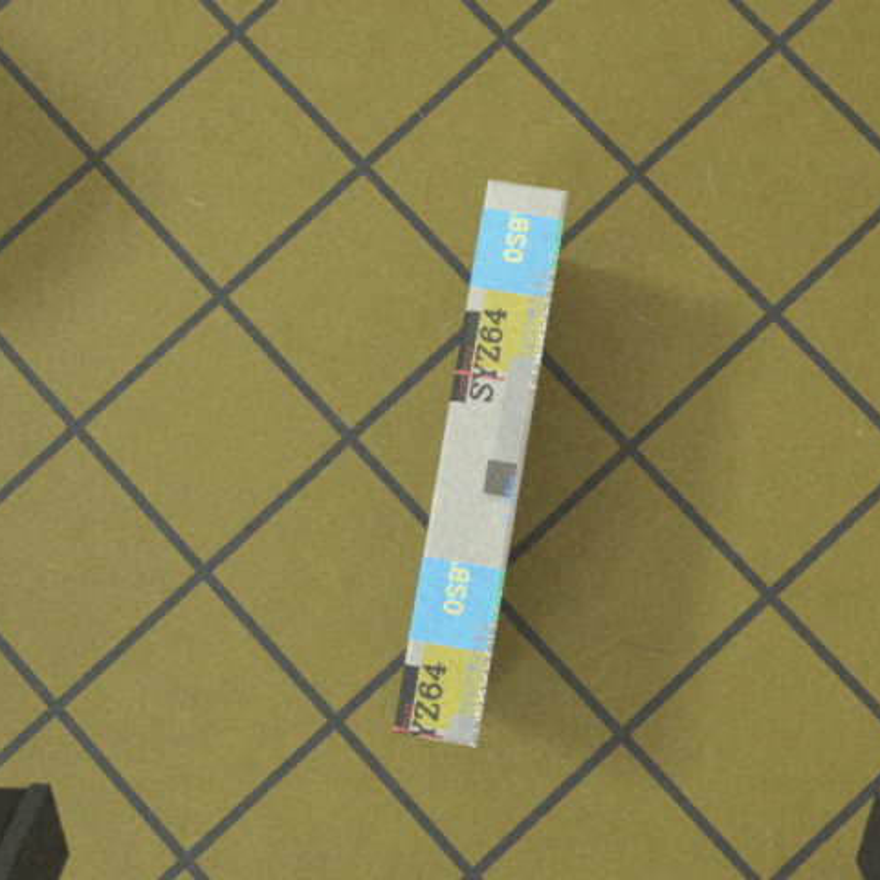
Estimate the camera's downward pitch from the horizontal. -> 84°
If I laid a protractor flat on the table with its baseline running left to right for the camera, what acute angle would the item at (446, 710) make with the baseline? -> 80°
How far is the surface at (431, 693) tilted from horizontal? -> 0°
